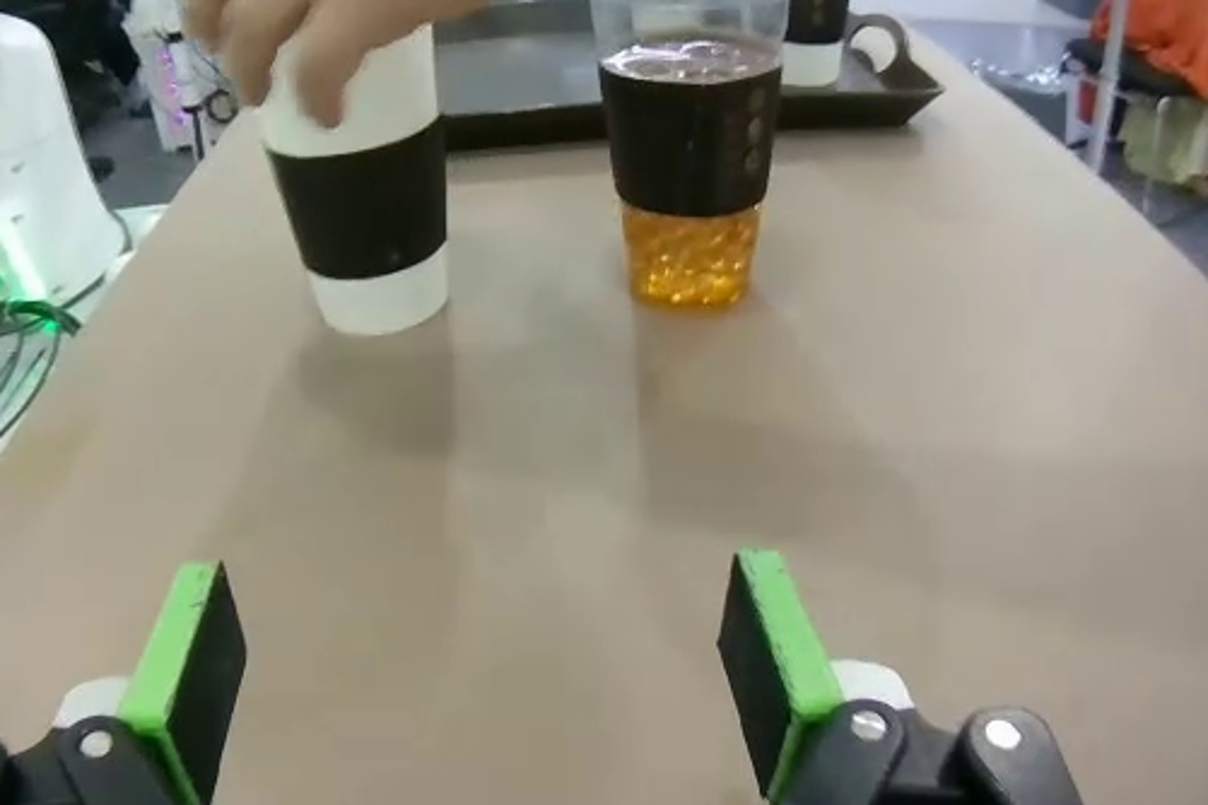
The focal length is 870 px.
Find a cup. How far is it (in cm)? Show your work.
Location: (362, 181)
Opposite edges: (283, 195), (443, 176)
Apparent size = √((443 − 283)² + (195 − 176)²) = 161 px
Actual size ≈ 6.7 cm
Distance = focal length × actual size / apparent size = 870 × 6.7 / 161 = 36.2 cm
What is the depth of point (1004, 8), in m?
4.043
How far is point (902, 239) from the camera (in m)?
0.409
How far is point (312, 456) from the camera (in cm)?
32.1
